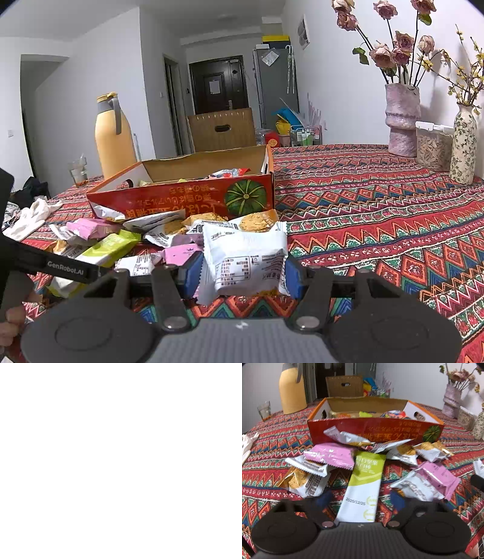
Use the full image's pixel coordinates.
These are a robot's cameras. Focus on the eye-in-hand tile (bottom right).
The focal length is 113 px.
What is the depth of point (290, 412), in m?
0.445
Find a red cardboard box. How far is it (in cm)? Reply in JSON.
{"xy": [375, 430], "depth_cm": 22.0}
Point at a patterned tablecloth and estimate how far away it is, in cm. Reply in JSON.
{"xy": [272, 447], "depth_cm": 24.4}
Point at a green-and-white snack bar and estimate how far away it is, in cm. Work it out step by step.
Pixel: (364, 483)
Edge pixels: (347, 486), (379, 491)
Size in the image = √((379 − 347)² + (491 − 486)²) = 32 px
Actual size ≈ 4.2 cm
Distance from the camera = focal length × actual size ÷ size in the image = 113 × 4.2 ÷ 32 = 14.8 cm
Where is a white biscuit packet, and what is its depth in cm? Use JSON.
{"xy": [305, 481], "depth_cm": 14.9}
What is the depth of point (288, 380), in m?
0.333
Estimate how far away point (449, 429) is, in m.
0.381
